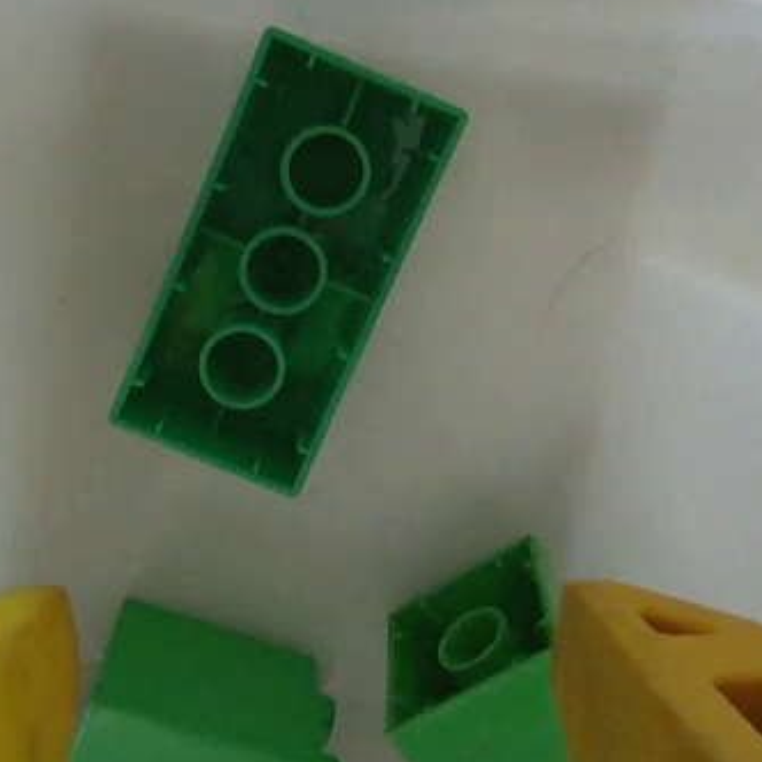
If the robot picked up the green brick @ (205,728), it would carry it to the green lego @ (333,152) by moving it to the right in the frame.
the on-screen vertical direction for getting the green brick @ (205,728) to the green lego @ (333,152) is up
